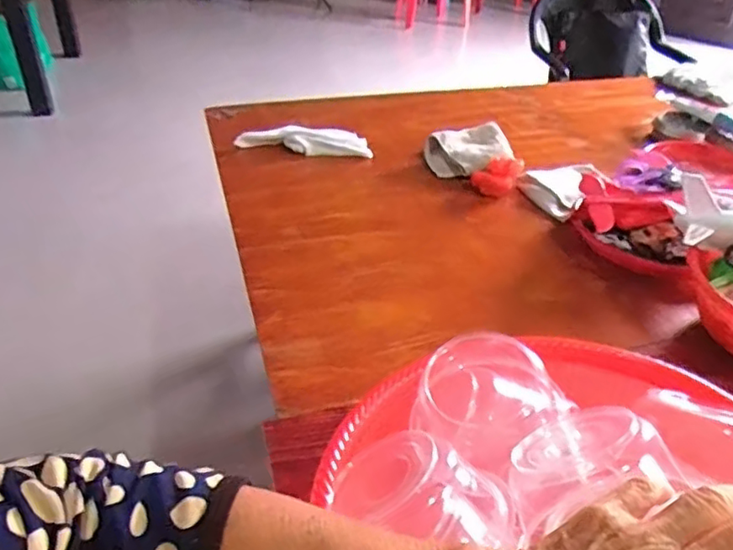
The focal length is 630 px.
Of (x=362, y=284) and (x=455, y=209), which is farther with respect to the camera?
(x=455, y=209)

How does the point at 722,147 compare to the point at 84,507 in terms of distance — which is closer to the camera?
the point at 84,507

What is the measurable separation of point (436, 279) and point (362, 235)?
174 mm

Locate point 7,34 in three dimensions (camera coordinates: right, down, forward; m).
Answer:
(-1.364, -0.911, 2.465)

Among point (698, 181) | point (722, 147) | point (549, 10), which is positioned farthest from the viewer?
point (549, 10)

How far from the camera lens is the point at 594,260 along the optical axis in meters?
0.879

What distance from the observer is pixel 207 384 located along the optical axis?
144.0 centimetres

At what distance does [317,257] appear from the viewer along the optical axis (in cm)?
87.7

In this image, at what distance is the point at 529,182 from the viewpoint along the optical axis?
103.9 cm

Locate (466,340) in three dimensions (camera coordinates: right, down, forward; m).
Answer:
(0.072, 0.047, 0.451)

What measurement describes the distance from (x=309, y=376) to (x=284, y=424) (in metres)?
0.067

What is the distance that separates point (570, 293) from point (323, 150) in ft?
1.821

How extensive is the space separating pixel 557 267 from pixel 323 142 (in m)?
0.511

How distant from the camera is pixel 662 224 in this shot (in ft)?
2.830

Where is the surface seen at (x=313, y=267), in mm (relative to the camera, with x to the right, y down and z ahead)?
(-71, -9, 857)

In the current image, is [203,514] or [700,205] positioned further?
[700,205]

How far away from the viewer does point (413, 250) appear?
0.906 m

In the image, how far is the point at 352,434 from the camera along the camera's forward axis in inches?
17.82

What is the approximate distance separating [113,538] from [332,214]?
2.485 feet

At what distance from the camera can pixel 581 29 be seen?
1969mm

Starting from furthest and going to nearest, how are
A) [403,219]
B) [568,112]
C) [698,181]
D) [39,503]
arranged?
[568,112]
[403,219]
[698,181]
[39,503]

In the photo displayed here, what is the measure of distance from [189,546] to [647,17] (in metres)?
2.144

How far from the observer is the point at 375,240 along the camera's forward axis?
0.936 m
